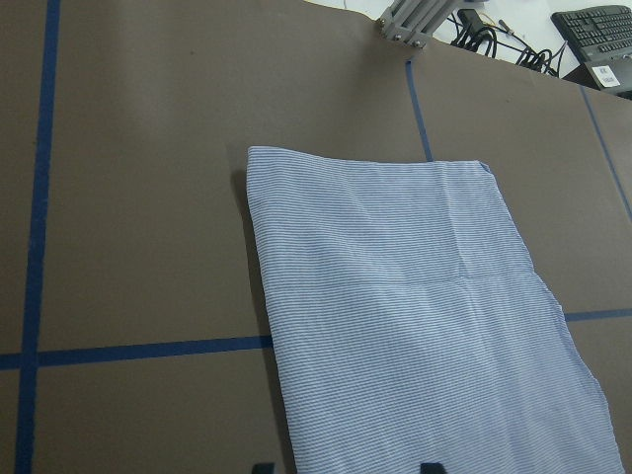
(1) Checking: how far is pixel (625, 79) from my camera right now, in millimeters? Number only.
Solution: 992
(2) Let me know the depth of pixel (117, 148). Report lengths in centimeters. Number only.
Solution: 37.7
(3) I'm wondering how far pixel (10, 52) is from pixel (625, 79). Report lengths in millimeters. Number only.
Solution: 1128
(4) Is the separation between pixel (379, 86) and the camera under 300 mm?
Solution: No
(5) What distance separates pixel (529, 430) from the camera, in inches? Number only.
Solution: 18.3
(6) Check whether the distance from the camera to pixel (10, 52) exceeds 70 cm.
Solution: No
